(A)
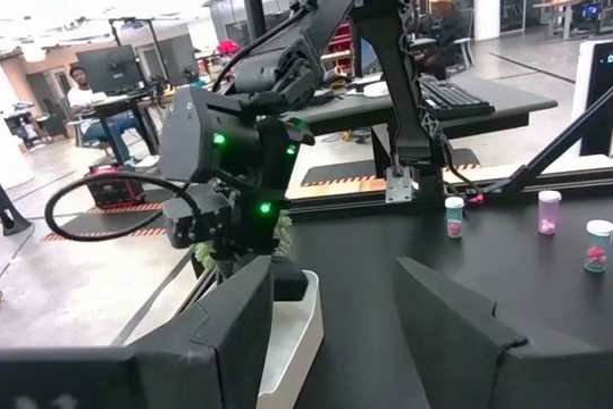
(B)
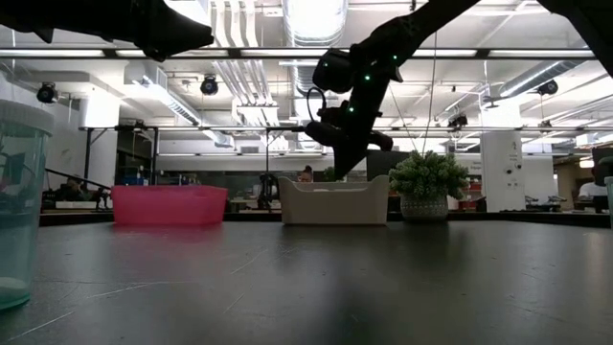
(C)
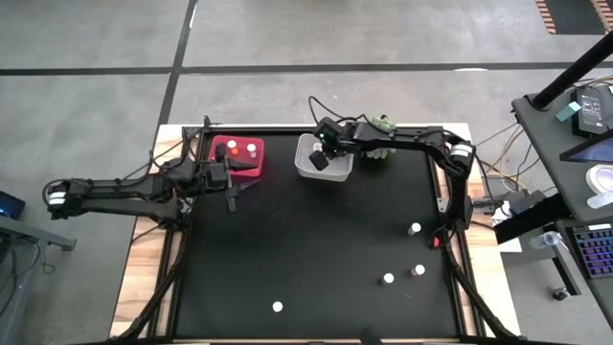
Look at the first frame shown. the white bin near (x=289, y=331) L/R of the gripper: left
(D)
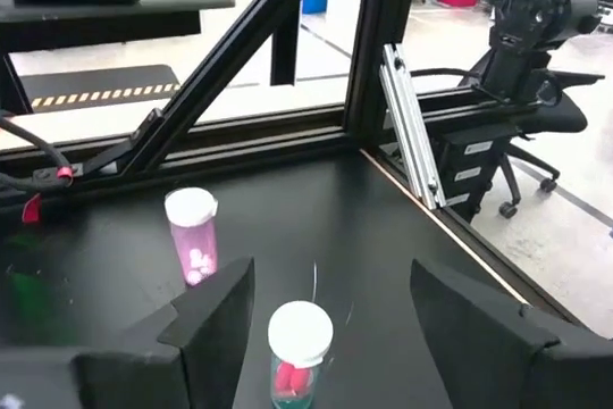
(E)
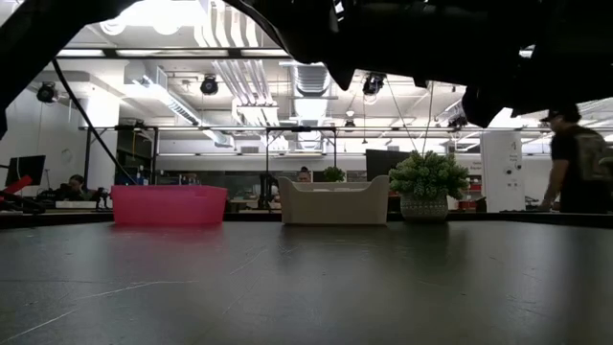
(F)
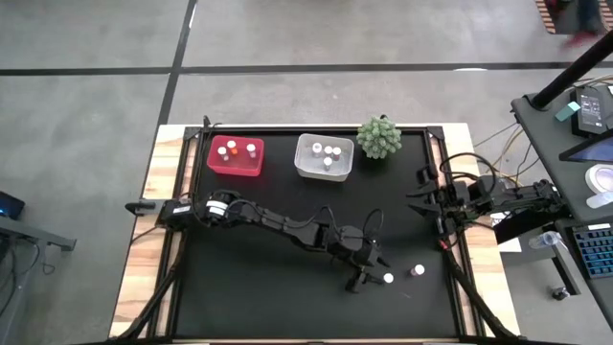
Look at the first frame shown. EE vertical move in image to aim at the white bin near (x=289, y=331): down
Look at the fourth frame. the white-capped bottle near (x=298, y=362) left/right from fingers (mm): left 11
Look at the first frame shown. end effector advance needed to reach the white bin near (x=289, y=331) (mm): 296
